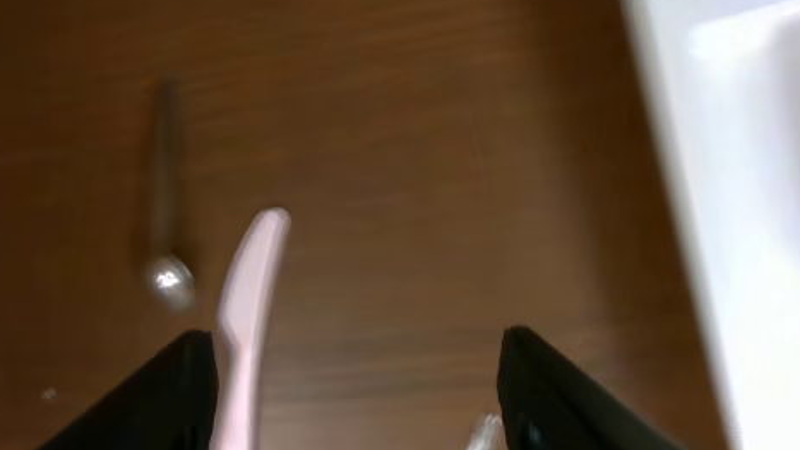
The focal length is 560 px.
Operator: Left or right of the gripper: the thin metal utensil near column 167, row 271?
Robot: left
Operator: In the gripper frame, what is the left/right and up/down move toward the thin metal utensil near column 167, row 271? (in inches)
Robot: 4.3in to the left / 4.8in down
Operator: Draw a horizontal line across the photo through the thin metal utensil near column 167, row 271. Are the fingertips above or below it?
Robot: below
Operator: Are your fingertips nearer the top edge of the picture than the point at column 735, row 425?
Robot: yes
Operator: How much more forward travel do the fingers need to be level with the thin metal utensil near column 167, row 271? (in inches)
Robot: 7.3in
